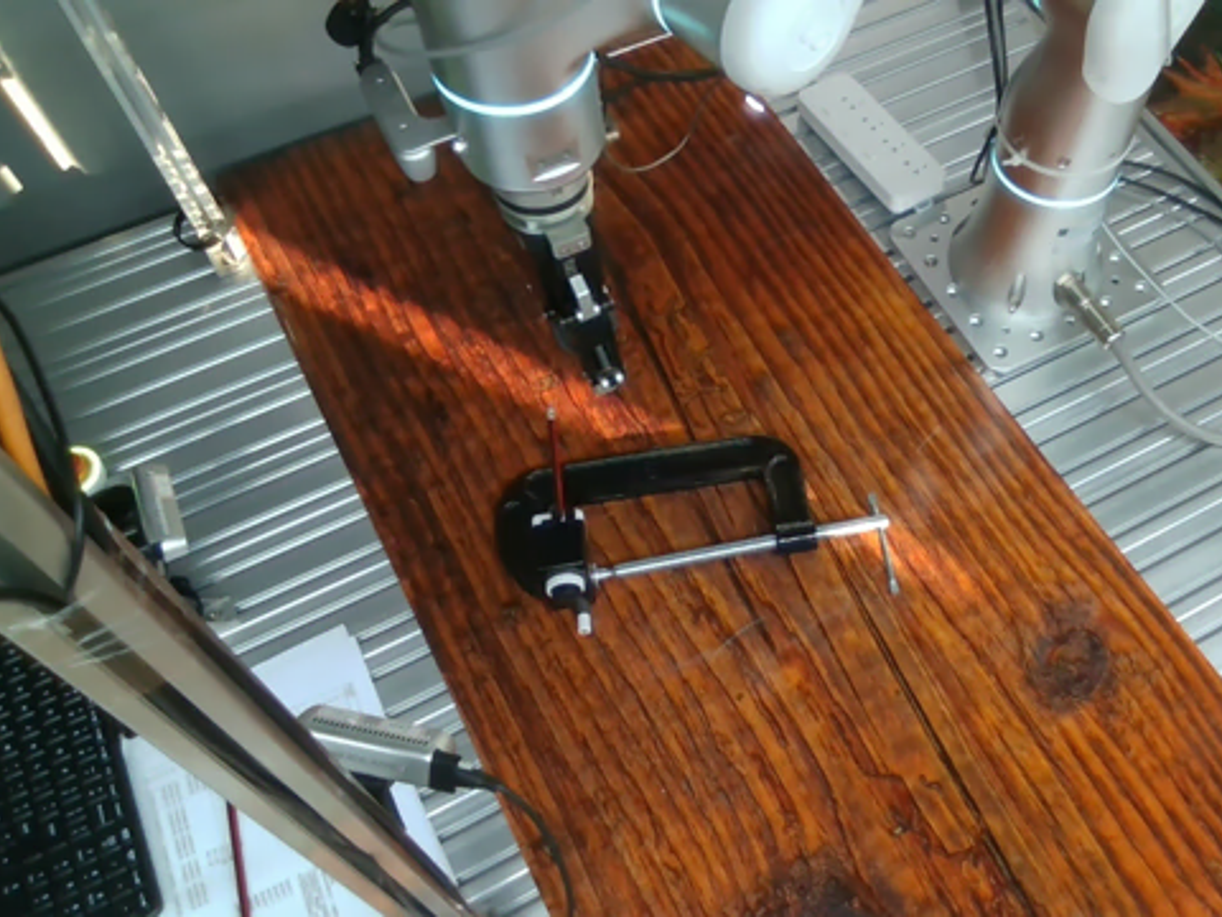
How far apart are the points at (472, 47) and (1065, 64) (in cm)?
53.0
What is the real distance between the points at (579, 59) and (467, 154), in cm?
10.4
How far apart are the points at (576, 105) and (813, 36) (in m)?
0.161
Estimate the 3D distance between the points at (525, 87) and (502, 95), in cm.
1.5
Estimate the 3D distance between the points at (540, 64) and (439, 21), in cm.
6.1
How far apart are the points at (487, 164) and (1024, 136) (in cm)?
52.6
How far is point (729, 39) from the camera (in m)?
0.648
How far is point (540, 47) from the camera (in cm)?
67.4
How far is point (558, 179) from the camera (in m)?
0.765
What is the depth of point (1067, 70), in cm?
98.2
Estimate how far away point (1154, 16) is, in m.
0.920
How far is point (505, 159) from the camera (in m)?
0.741
